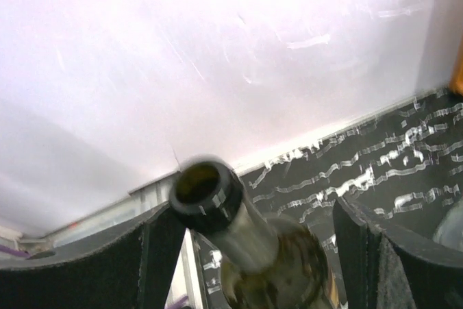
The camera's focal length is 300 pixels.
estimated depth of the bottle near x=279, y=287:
16.9 centimetres.
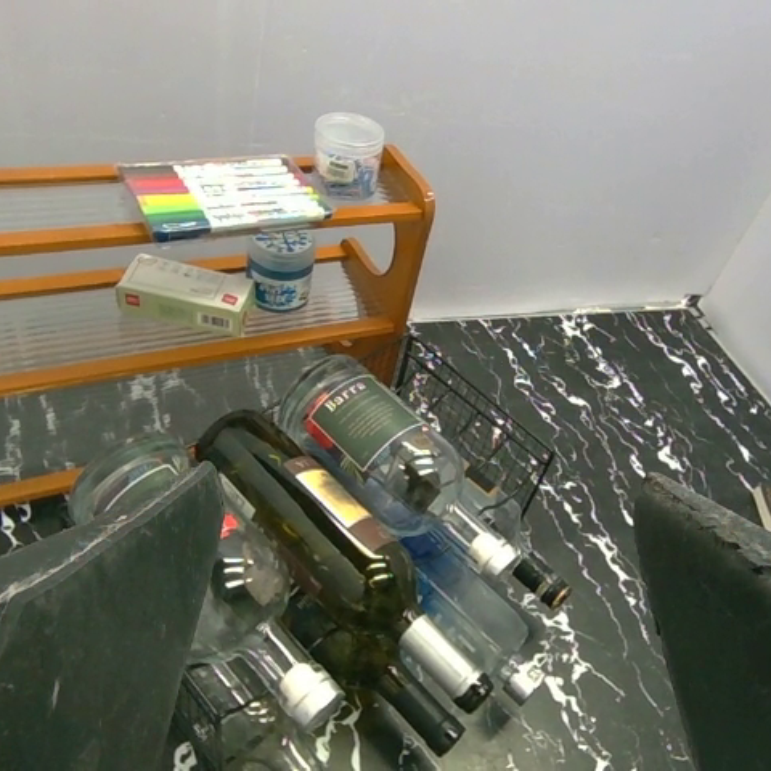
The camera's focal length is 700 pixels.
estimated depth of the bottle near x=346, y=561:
49.4 centimetres.
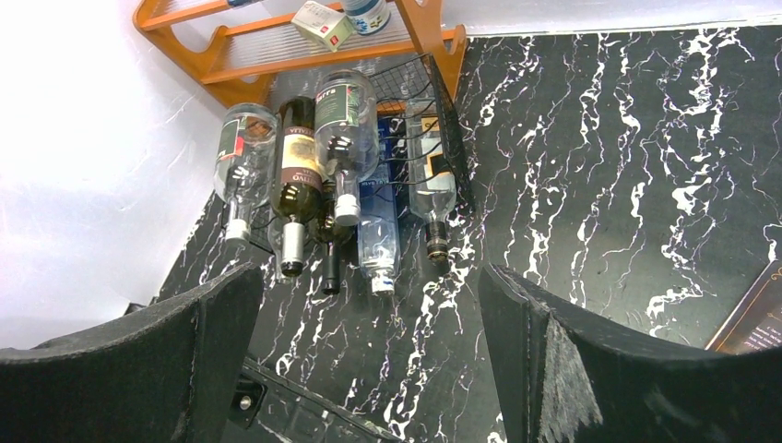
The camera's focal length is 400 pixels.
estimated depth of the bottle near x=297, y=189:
55.9 centimetres.
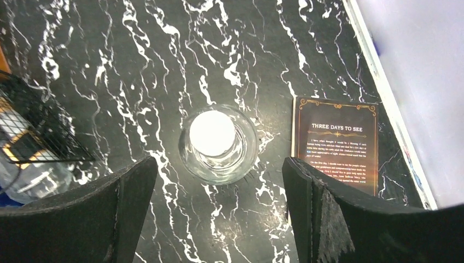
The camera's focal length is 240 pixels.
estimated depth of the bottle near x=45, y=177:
32.3 centimetres.
